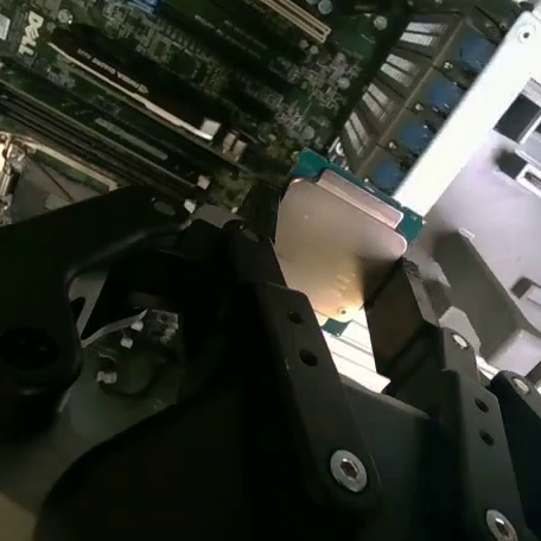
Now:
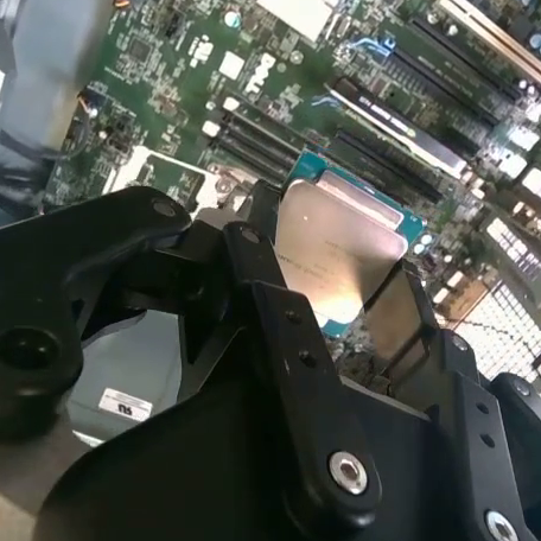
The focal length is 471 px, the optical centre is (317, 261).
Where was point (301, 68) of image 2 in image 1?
[73, 28]
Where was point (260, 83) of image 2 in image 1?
[32, 44]
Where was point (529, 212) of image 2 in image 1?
hidden
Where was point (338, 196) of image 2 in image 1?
moved
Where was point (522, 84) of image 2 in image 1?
[303, 45]
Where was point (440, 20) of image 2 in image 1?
out of view
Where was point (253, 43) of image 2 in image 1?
[15, 0]
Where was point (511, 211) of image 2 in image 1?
hidden
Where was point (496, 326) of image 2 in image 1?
hidden
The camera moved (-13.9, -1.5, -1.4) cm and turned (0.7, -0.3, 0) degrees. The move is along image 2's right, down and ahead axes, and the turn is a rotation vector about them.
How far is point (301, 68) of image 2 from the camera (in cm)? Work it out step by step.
Match in image 1: (73, 28)
Lens distortion: small
Corrected for the turn = (73, 28) rotated by (-0.7, 0.3, 0) degrees = (78, 36)
Shift in x = 78 - 301 = -223 px
Pixels from centre = 78 - 317 = -239 px
Depth = (focal length * move right - pixels from centre * move ahead) / shift = (471 * (-13.9) - (-239) * (-1.4)) / (-223) = (-6546.9 - 334.6) / (-223) = -6881.5 / (-223) = 30.9 cm
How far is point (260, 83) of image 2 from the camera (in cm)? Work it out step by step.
Match in image 1: (32, 44)
Lens distortion: small
Corrected for the turn = (32, 44) rotated by (-0.7, 0.3, 0) degrees = (37, 52)
Shift in x = 37 - 260 = -223 px
Pixels from centre = 37 - 317 = -280 px
Depth = (focal length * move right - pixels from centre * move ahead) / shift = (471 * (-13.9) - (-280) * (-1.4)) / (-223) = (-6546.9 - 392) / (-223) = -6938.9 / (-223) = 31.1 cm
